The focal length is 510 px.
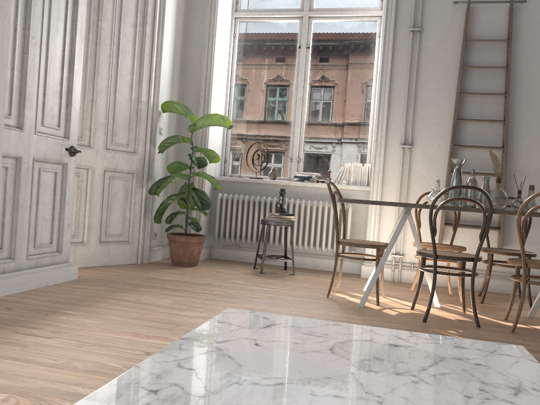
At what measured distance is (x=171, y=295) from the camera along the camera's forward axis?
3.58 m

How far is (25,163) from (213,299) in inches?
61.4

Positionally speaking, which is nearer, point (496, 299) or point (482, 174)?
point (496, 299)

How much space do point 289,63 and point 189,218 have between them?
2.20m

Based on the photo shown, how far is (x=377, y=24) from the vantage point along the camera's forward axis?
5.63 metres

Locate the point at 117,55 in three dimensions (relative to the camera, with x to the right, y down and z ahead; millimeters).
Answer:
(-1397, -1347, 4659)

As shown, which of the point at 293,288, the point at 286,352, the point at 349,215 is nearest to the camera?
the point at 286,352

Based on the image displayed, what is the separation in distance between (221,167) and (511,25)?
3.35 metres

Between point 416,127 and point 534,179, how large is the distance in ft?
3.93

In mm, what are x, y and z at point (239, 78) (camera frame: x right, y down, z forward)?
(-365, -1472, 6019)

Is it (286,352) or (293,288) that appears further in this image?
(293,288)

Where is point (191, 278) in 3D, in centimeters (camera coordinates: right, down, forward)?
(-68, 66, 435)

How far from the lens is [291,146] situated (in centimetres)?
585

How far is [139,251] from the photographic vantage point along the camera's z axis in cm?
496

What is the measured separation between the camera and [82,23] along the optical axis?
3.86 m

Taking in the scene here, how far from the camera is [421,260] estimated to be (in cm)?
369

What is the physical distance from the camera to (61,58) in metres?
3.69

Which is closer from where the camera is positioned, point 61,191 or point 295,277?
point 61,191

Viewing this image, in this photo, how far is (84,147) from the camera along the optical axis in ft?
14.5

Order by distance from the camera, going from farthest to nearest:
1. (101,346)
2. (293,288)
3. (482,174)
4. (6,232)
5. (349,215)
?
(349,215) > (482,174) > (293,288) > (6,232) > (101,346)

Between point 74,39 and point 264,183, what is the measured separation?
257 cm

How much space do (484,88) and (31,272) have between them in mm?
4284

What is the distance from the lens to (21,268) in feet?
11.2
